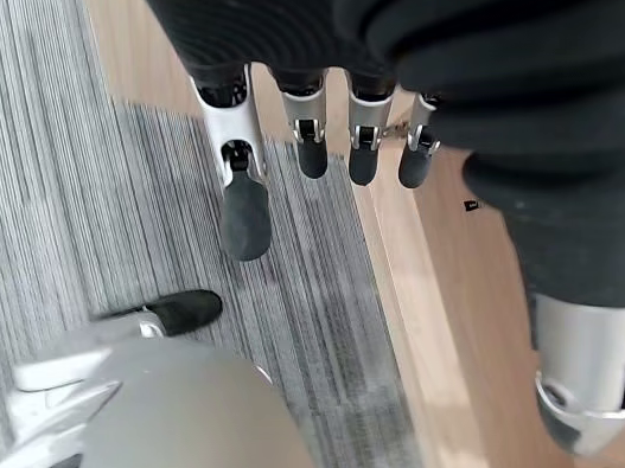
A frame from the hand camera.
The depth of the point at (580, 393) is 3 inches.
Along the optical axis, the point at (145, 166) lies beyond the point at (326, 66) by 22 inches.
Comparing how far the point at (192, 30) and the point at (32, 311) are from the camera, the farther is the point at (32, 311).
